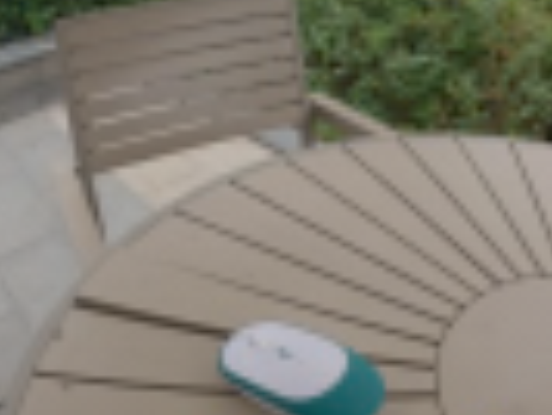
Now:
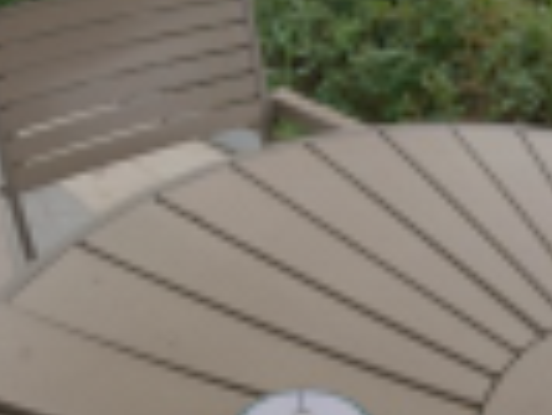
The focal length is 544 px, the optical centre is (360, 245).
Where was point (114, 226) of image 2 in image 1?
[201, 201]
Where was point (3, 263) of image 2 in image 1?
[88, 231]
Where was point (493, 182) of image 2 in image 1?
[483, 183]
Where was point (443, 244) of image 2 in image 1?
[439, 225]
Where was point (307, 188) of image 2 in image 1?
[343, 182]
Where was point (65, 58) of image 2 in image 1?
[135, 62]
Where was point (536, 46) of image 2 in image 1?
out of view
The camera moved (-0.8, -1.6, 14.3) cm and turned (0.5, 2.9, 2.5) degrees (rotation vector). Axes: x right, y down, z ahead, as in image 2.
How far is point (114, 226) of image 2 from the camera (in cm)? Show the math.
In image 1: (201, 201)
Lens distortion: too large to triangulate
Depth ≈ 33.9 cm
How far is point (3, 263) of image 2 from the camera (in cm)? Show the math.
In image 1: (88, 231)
Lens distortion: too large to triangulate
Depth ≈ 48.3 cm
